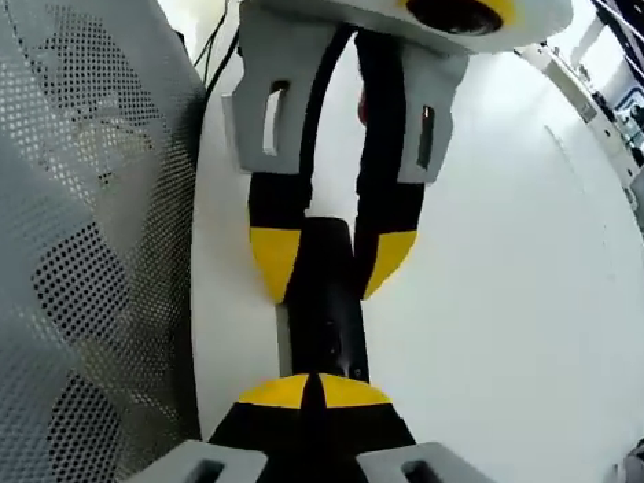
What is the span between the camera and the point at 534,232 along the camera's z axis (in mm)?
239

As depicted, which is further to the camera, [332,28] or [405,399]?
[405,399]

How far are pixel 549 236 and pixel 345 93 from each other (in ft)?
0.865

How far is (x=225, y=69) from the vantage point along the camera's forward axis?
218mm

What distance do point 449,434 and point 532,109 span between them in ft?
1.917

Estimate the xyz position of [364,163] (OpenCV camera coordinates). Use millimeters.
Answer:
(20, -35, 128)

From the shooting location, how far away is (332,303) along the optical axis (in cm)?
14.1

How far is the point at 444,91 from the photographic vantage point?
10.0 centimetres

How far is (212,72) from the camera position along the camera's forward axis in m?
0.212

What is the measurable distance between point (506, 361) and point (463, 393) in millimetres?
49

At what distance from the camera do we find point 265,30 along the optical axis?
0.075 meters

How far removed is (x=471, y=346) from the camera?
0.546 ft

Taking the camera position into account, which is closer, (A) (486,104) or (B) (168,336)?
(B) (168,336)

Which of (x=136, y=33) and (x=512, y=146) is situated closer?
(x=136, y=33)

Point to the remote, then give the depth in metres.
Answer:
[323, 306], 0.139 metres

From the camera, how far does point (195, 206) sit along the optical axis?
156 millimetres

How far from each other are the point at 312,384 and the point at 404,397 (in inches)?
2.98

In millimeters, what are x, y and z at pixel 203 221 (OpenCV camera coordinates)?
(-66, -11, 153)
